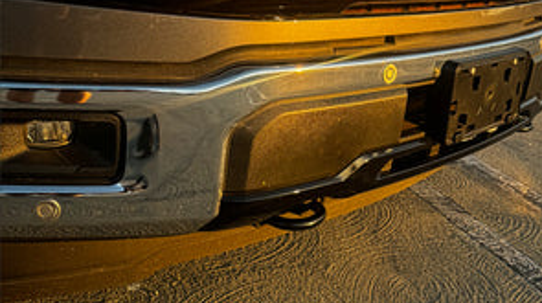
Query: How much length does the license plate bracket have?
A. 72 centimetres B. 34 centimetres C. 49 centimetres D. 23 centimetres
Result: B
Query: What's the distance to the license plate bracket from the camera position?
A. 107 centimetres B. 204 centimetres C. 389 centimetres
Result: B
